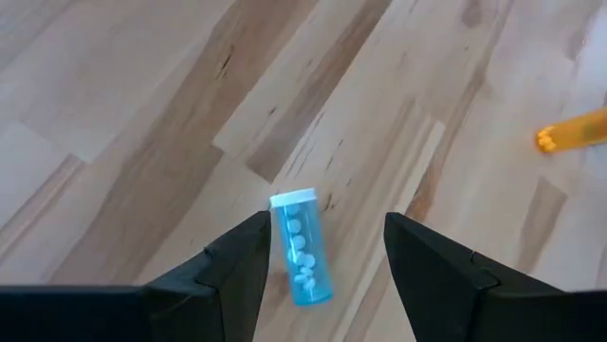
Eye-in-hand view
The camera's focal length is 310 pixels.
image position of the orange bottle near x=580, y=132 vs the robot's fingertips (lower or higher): higher
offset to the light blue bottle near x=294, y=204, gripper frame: 17 mm left, then 24 mm down, then 69 mm forward
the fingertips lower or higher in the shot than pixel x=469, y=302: higher
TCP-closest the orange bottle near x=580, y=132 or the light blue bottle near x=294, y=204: the light blue bottle
